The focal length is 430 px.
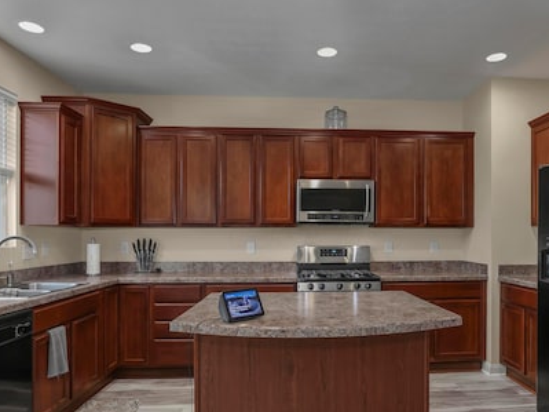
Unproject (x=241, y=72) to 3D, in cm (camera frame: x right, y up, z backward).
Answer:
(-29, 123, -417)

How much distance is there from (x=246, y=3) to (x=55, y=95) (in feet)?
7.69

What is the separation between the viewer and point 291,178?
4.48m

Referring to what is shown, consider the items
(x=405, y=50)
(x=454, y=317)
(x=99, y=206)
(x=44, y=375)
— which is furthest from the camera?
(x=99, y=206)

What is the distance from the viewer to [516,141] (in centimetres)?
408

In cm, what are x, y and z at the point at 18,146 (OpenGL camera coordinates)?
(-211, 48, -387)

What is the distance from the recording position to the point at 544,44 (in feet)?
11.1

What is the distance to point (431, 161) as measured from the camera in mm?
4456

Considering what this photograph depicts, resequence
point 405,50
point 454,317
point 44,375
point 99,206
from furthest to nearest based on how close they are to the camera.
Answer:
1. point 99,206
2. point 405,50
3. point 44,375
4. point 454,317

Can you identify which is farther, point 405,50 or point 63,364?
point 405,50

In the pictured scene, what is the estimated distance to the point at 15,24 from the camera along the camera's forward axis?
3424 millimetres

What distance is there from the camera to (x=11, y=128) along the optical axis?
3.82 metres

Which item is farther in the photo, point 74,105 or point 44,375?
point 74,105

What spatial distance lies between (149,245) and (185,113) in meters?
1.48

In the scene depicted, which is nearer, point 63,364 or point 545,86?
point 63,364

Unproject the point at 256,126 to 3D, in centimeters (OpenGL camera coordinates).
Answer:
(-17, 87, -489)

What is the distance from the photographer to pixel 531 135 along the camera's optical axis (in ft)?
13.2

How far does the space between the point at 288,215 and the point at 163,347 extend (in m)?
1.74

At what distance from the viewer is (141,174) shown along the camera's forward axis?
457cm

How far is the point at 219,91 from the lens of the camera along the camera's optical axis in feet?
15.6

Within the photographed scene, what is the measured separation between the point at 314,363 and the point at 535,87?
12.0 feet

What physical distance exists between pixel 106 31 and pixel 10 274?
1941 mm

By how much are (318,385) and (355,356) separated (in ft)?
0.78
